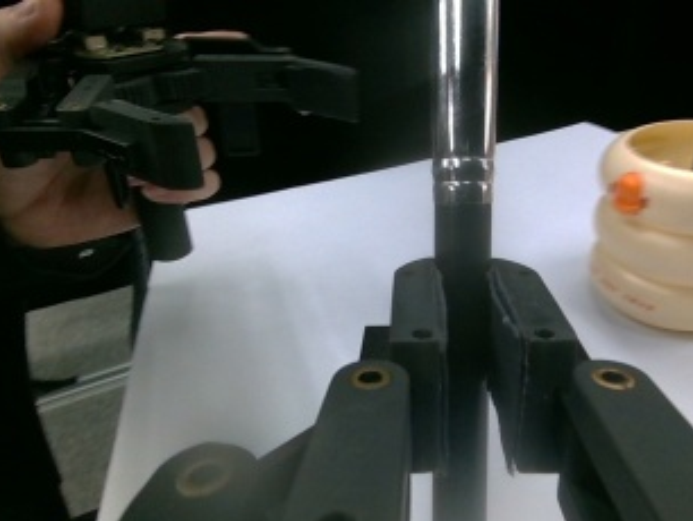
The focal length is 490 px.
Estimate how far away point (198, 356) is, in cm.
31.2
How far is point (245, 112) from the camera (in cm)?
25.1
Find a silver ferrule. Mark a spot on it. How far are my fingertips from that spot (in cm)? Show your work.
Where the fingertips would meet: pixel (457, 308), depth: about 11.2 cm
Silver ferrule: pixel (454, 141), depth: about 8.4 cm
Ahead = object depth - fingertip depth = 8.4 - 11.2 = -2.8 cm
Right of the fingertips: about -0.3 cm
Down from the fingertips: about -3.1 cm
Total distance = sqrt(ahead^2 + right^2 + down^2) = sqrt((-2.8)^2 + (-0.3)^2 + (-3.1)^2) = 4.2 cm
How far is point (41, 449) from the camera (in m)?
0.433
